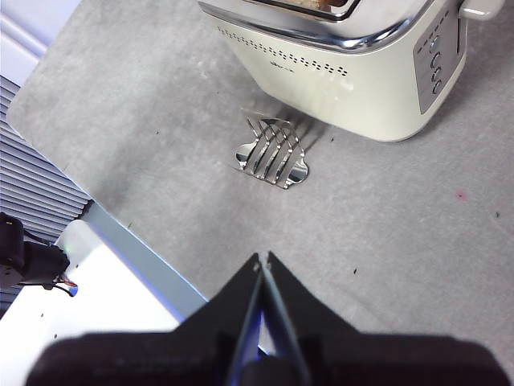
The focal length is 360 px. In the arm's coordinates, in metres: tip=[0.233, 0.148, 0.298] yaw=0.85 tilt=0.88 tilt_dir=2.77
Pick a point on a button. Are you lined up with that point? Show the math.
Button: at (438, 55)
Going straight down, the gripper lands at: (371, 336)
Error right in the image ≈ 0.096 m
Error up in the image ≈ 0.217 m
Image right, in the arm's axes = (cos(yaw), sin(yaw)) = (cos(0.85), sin(0.85)) = (0.660, 0.751)
Image up, in the arm's axes = (-sin(yaw), cos(yaw)) = (-0.751, 0.660)
Move = error right × image right + error up × image up = 0.096 × (0.660, 0.751) + 0.217 × (-0.751, 0.660) = (-0.100, 0.215) m
New position = tip + move = (0.233, 0.148) + (-0.100, 0.215) = (0.133, 0.363) m
Length of the move = √((-0.100)² + 0.215²) = 0.237 m
Lined up (within 0.02 m)? 0.237 ≥ 0.02, so no
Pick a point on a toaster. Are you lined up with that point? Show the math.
Toaster: at (370, 67)
Going straight down, the gripper lands at: (371, 336)
Error right in the image ≈ 0.041 m
Error up in the image ≈ 0.189 m
Image right, in the arm's axes = (cos(yaw), sin(yaw)) = (cos(0.85), sin(0.85)) = (0.660, 0.751)
Image up, in the arm's axes = (-sin(yaw), cos(yaw)) = (-0.751, 0.660)
Move = error right × image right + error up × image up = 0.041 × (0.660, 0.751) + 0.189 × (-0.751, 0.660) = (-0.115, 0.156) m
New position = tip + move = (0.233, 0.148) + (-0.115, 0.156) = (0.118, 0.304) m
Length of the move = √((-0.115)² + 0.156²) = 0.194 m
Lined up (within 0.02 m)? 0.194 ≥ 0.02, so no
